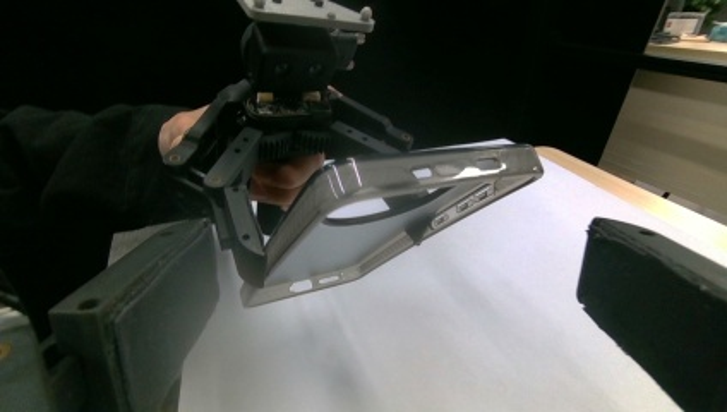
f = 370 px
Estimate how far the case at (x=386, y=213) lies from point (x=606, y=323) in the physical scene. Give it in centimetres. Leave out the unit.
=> 8.6
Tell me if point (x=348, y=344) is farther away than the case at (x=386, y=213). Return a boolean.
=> true
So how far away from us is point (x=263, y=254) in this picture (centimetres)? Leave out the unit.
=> 13.6
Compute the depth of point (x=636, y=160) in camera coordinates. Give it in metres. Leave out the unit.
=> 1.477
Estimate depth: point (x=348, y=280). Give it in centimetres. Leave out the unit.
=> 23.6
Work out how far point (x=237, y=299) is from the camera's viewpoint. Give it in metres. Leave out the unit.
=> 0.308
